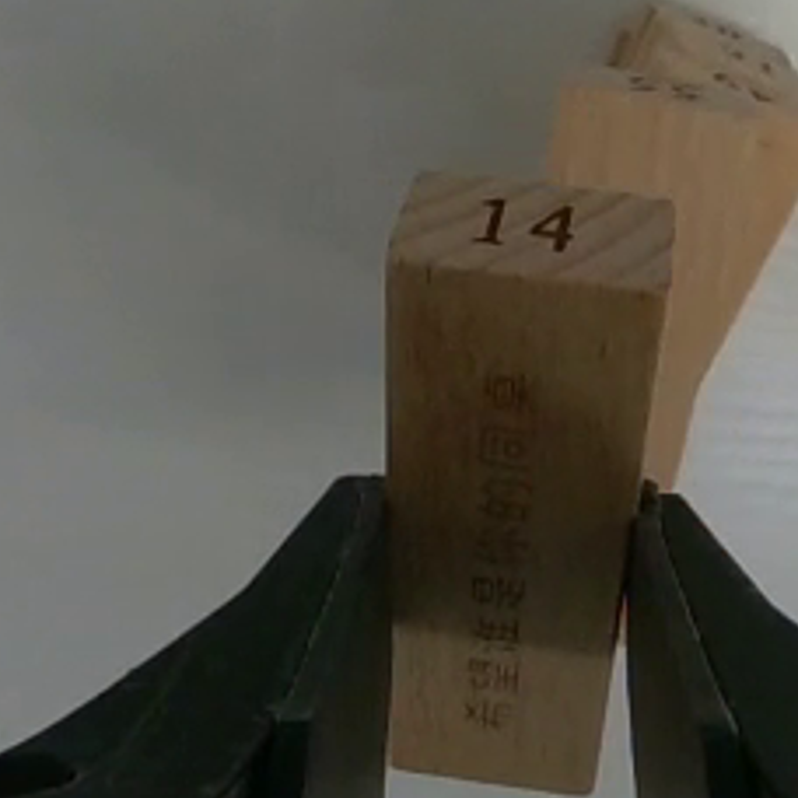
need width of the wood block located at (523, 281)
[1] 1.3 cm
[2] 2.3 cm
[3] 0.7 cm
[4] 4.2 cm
[2] 2.3 cm
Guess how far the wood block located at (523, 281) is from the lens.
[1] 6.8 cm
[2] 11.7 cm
[2] 11.7 cm
